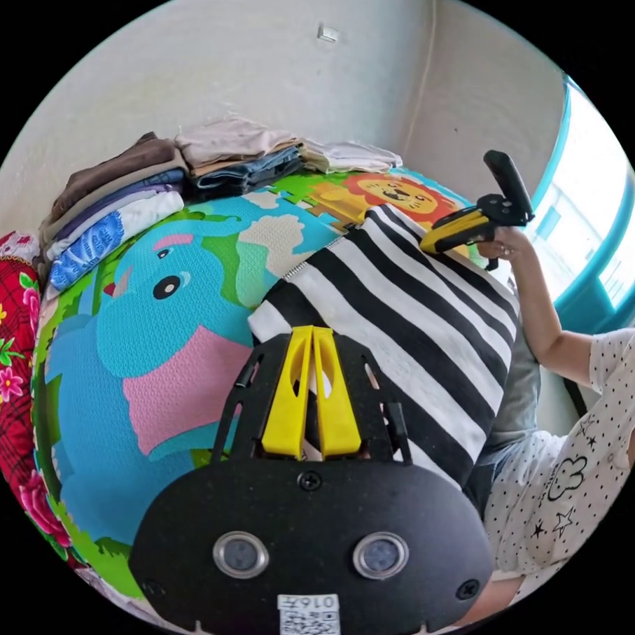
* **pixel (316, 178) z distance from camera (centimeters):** 55
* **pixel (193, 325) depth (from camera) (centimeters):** 22
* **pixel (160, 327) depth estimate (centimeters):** 22
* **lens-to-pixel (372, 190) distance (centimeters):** 52
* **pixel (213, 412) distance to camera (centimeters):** 17
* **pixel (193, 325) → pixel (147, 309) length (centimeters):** 10
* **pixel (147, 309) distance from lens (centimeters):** 23
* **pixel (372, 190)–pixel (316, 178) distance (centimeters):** 18
